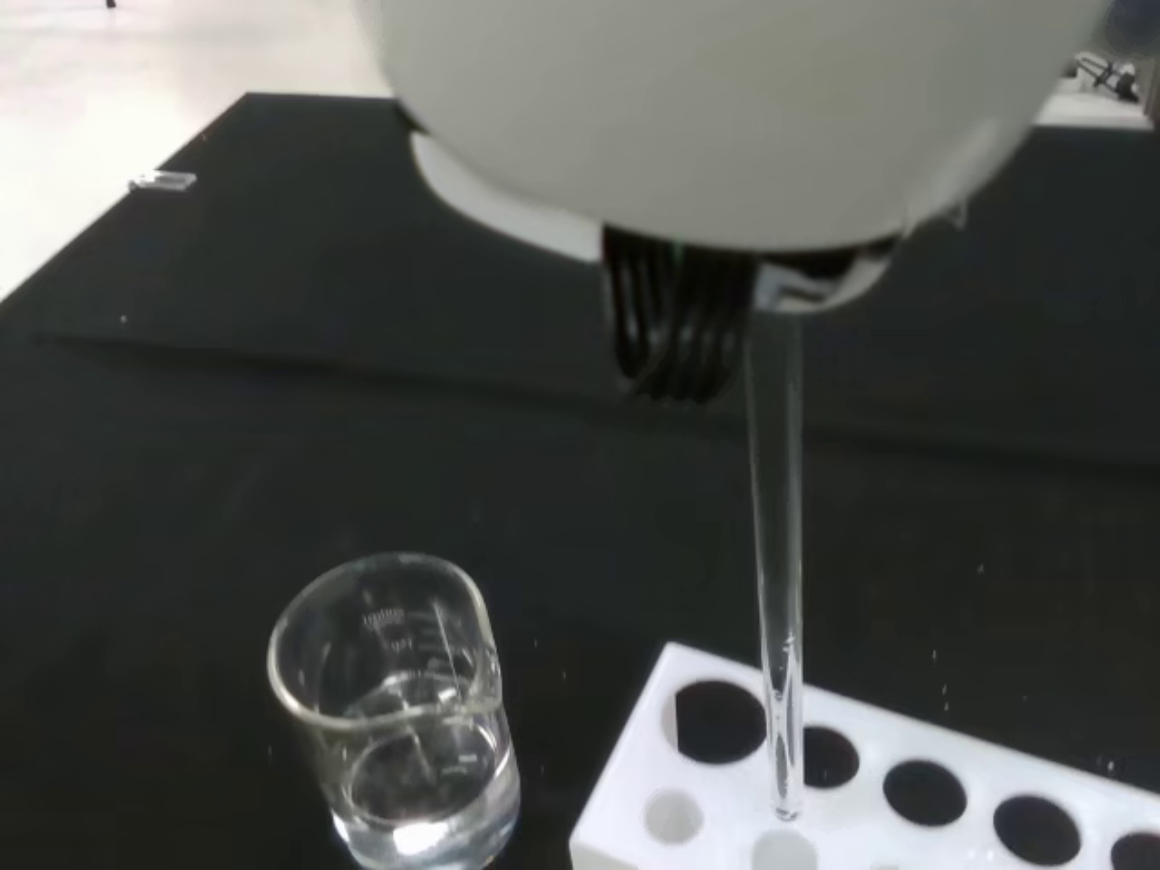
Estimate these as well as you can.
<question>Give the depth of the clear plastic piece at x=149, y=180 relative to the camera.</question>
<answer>80.8 centimeters</answer>
